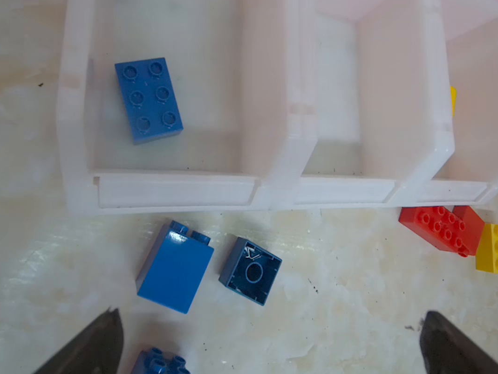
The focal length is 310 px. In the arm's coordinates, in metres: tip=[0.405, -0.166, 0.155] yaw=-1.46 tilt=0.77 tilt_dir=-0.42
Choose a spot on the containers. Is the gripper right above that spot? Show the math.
Containers: pixel (179, 191)
Spot straight below the gripper: (196, 267)
Offset right in the image ≈ -0.013 m
Offset up in the image ≈ 0.042 m
Image right, in the arm's axes = (cos(yaw), sin(yaw)) = (cos(-1.46), sin(-1.46)) = (0.111, -0.994)
Image up, in the arm's axes = (-sin(yaw), cos(yaw)) = (0.994, 0.111)
Move = offset right · image right + offset up · image up = -0.013 · (0.111, -0.994) + 0.042 · (0.994, 0.111) = (0.040, 0.018) m
Goal = tip + move = (0.405, -0.166) + (0.040, 0.018) = (0.445, -0.148) m
Distance to move = √(0.040² + 0.018²) = 0.044 m
Lined up (within 0.02 m)? 0.044 ≥ 0.02, so no
